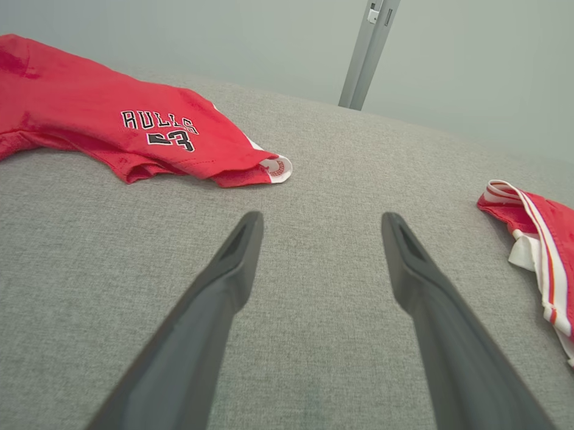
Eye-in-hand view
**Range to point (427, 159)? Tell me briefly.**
Close to 13.7 in.

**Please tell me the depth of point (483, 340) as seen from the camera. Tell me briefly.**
The depth is 2.4 in.

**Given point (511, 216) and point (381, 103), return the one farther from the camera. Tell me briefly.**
Probably point (381, 103).

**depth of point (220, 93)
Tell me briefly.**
About 14.6 in from the camera.

